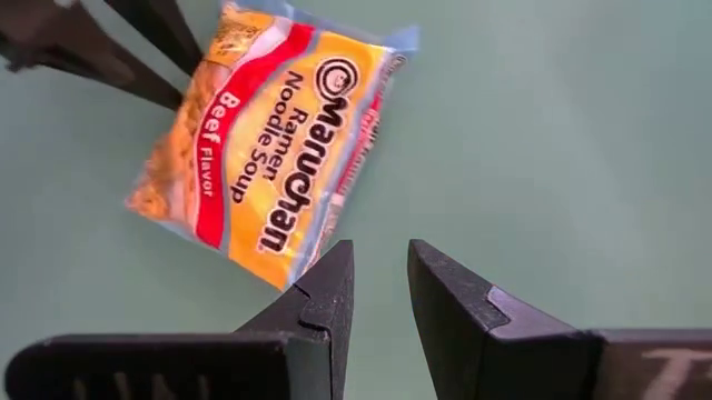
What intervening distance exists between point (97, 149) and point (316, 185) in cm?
15.9

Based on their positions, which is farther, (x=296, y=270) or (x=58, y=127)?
(x=58, y=127)

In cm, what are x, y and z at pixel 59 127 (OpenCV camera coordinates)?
(-19.2, -4.8, 23.7)

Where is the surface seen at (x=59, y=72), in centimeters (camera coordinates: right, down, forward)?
(-19.9, -8.6, 24.5)

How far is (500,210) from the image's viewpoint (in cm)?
17.7

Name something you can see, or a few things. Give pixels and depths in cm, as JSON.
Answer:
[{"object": "packet", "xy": [278, 145], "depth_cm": 16.8}]

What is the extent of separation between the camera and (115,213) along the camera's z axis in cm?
21.8

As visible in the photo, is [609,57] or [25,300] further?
[25,300]

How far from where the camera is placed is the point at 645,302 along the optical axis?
15.8 cm

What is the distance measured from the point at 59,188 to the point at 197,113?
5.05 inches

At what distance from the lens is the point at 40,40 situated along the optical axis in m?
0.14

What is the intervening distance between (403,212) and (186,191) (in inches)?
4.18

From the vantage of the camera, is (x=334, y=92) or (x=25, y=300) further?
(x=25, y=300)

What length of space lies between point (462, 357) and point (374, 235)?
0.12 m

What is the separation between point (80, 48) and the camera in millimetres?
151

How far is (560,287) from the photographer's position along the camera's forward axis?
16.6cm

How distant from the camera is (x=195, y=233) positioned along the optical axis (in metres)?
0.17

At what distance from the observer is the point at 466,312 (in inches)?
2.66
